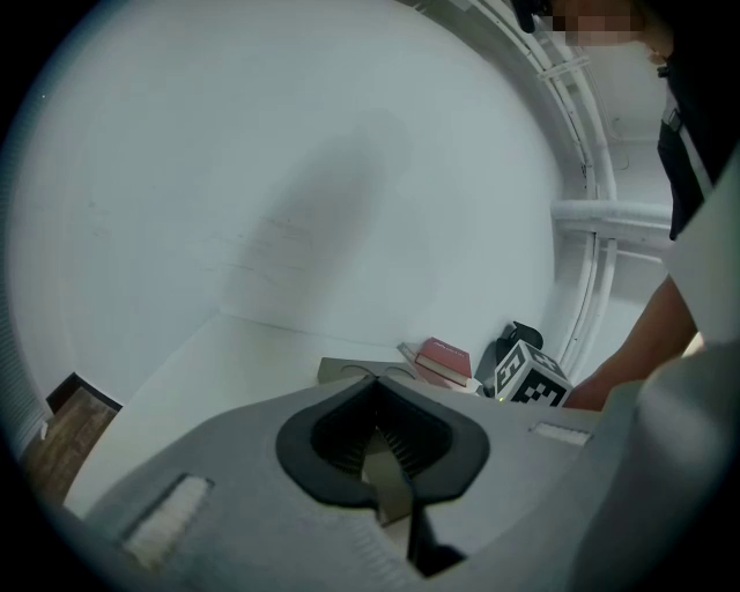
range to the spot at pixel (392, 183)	20 inches.
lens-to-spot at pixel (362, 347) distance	23 inches.
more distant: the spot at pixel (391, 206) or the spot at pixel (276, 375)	The spot at pixel (391, 206).
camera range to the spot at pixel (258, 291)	18 inches.
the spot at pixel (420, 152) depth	20 inches.
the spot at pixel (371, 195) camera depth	19 inches.
